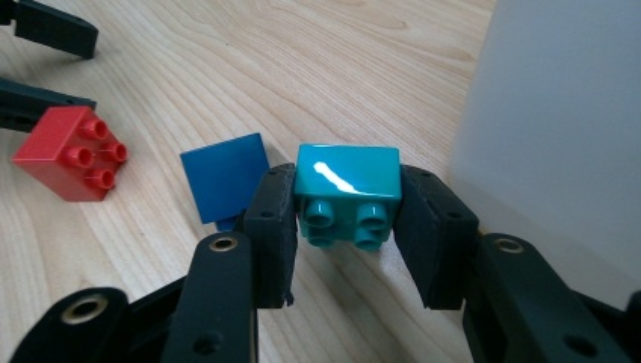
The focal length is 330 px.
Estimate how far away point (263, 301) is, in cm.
8.0
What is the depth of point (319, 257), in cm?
12.9
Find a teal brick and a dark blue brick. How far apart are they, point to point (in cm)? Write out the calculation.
Teal brick: pixel (348, 177), depth ≈ 9.4 cm
Dark blue brick: pixel (226, 174), depth ≈ 12.6 cm
Offset across the image ≈ 4.4 cm
Depth offset = 12.6 - 9.4 = 3.2 cm
Total distance = sqrt(offset across the image^2 + depth offset^2) = sqrt(4.4^2 + 3.2^2) = 5.4 cm
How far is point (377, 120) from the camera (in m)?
0.169
